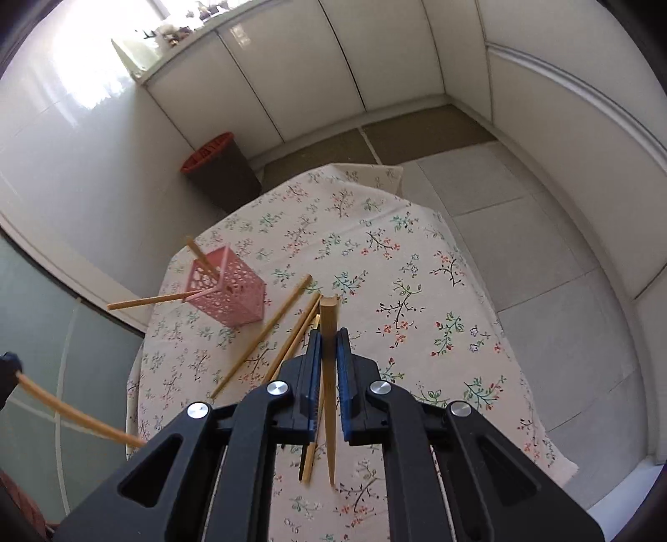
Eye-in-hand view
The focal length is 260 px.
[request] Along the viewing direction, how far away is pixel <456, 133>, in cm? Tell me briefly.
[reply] 83.0 cm.
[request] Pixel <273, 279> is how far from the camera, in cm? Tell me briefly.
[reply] Its depth is about 40.1 cm.
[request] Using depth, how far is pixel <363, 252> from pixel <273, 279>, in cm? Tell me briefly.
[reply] I'd say 14.7 cm.
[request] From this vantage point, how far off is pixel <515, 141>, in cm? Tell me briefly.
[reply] Its depth is about 58.8 cm.
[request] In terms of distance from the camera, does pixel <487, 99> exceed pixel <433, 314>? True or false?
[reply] True.
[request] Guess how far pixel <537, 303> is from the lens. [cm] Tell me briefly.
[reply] It's roughly 44.0 cm from the lens.
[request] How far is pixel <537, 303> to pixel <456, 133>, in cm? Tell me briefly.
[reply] 75.0 cm
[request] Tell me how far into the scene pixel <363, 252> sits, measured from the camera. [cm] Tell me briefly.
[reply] Approximately 36.3 cm.
